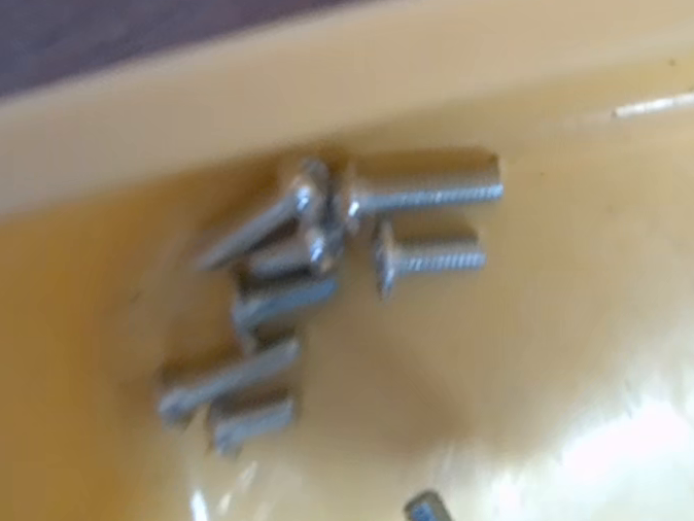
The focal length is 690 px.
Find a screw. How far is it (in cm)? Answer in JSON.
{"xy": [198, 387], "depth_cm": 11.0}
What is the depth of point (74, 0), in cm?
10.1
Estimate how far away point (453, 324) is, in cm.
11.0
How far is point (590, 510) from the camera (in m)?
0.116
